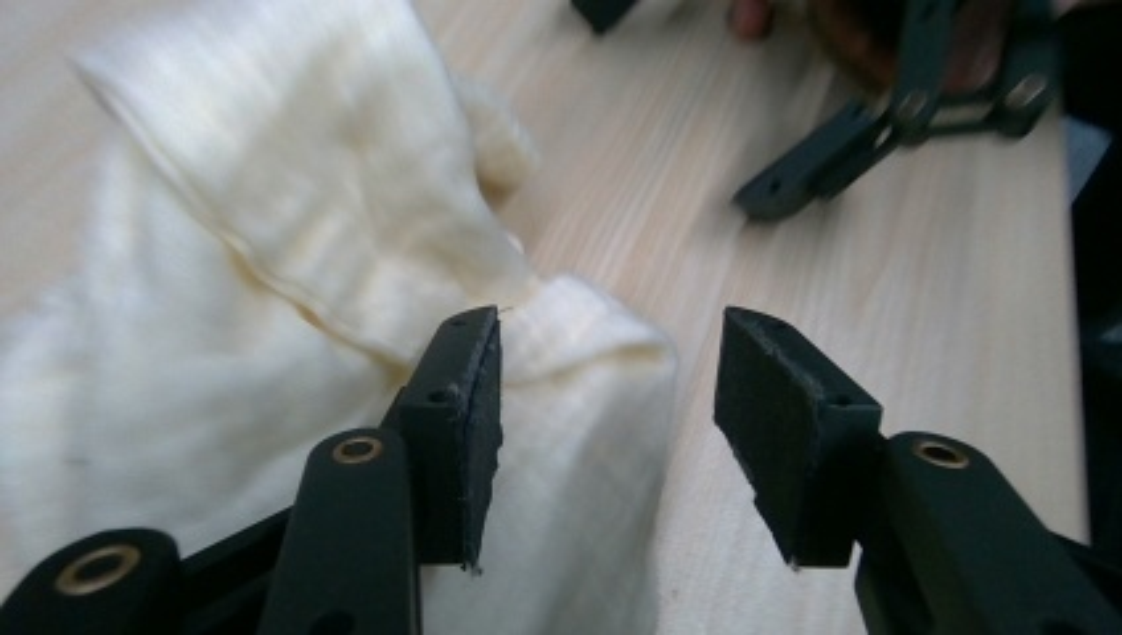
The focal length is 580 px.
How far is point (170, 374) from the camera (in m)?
0.109
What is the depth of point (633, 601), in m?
0.114
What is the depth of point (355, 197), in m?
0.142
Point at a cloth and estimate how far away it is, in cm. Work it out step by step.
Pixel: (297, 236)
Edge pixels: (60, 288), (658, 334)
Size in the image = sqrt((658 - 60)**2 + (334 - 288)**2) = 600 px
True size ~ 13.5 cm
Distance from the camera = focal length * true size / size in the image = 580 * 13.5 / 600 = 13.1 cm
